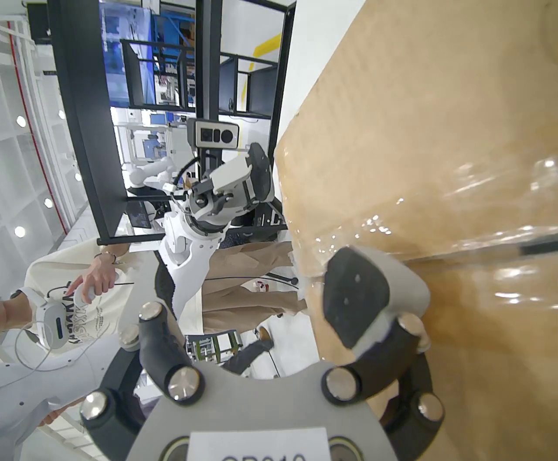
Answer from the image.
[request] Of the spot at (66, 32) and the spot at (285, 246), which one is farther from the camera? Return JSON.
[reply] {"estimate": "spot at (285, 246)"}
[request] How far off is the spot at (319, 38) from whoever took this picture, in cm? Roughly is fine. Return JSON.
[reply] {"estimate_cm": 34}
[request] Which is nearer to us in this shot, the spot at (357, 325) or the spot at (288, 193)? Return JSON.
[reply] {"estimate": "spot at (357, 325)"}
[request] The spot at (98, 36) is how far from the camera, in cm? Roughly is fine. Return JSON.
[reply] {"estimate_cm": 57}
[request] i need the depth for the spot at (119, 183)
In cm, please. Roughly is fine. Return JSON.
[reply] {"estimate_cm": 74}
[request] Kindly provide the distance between the spot at (285, 246) and the spot at (357, 325). In cm, please. Roughly is fine. Return JSON.
[reply] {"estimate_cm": 74}
